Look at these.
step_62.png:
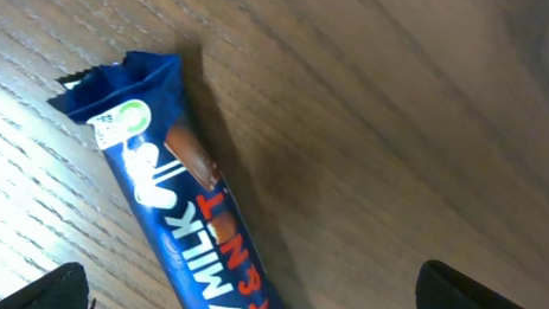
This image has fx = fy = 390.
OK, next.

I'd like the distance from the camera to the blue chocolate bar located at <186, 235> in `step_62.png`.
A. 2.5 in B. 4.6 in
B
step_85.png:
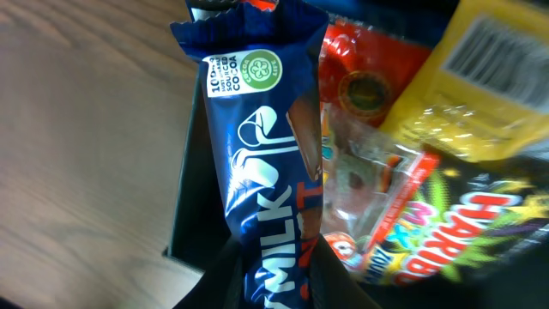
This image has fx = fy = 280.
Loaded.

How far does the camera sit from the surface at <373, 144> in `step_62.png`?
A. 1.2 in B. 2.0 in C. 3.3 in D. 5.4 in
D
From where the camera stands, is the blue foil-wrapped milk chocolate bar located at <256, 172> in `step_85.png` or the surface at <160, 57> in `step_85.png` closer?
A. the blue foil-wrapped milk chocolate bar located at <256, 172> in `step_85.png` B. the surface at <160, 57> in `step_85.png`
A
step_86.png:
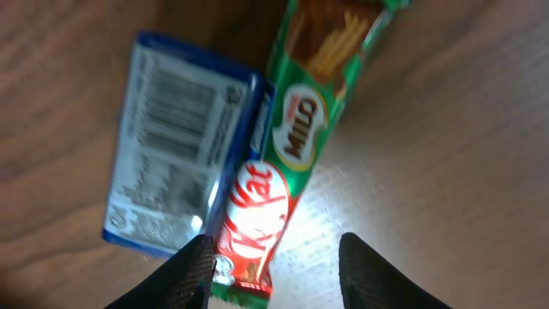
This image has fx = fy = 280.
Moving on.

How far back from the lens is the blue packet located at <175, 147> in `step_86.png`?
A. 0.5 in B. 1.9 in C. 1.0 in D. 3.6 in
D
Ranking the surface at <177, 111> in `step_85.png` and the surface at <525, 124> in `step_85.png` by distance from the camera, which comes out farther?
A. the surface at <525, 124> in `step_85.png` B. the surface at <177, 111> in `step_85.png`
B
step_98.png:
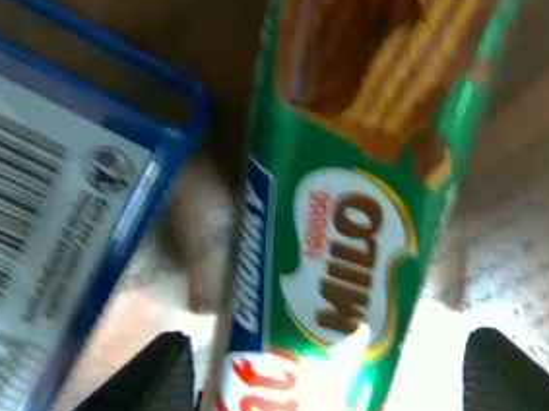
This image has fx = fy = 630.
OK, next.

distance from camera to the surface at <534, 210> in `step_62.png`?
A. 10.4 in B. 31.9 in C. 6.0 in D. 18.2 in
C
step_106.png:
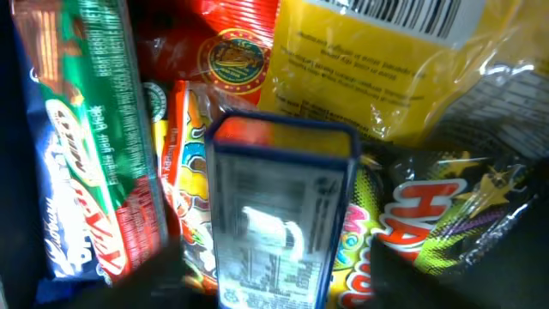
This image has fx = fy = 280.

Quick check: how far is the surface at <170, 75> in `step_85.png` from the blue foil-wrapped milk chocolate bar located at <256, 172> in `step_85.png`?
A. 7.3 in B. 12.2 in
A
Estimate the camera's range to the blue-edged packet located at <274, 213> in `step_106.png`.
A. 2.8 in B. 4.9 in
A
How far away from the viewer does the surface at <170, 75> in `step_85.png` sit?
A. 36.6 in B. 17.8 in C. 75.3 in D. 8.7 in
D
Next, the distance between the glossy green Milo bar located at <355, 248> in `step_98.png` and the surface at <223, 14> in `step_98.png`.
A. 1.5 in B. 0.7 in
A
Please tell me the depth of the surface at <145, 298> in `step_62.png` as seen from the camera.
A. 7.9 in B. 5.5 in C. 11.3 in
B
